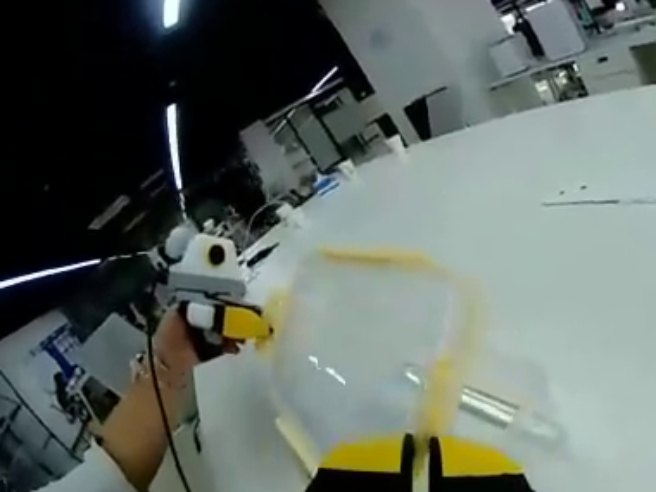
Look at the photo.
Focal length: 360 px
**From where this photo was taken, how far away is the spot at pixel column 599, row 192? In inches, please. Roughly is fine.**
Approx. 15 in.

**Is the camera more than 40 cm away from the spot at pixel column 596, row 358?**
No.

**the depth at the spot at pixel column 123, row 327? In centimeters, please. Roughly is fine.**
Approx. 184 cm.

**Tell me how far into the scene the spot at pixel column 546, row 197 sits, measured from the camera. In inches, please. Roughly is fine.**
Approx. 18 in.

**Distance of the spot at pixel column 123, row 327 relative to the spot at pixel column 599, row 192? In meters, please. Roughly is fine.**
Approx. 2.20 m.

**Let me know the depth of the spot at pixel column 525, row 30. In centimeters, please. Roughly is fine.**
Approx. 210 cm.

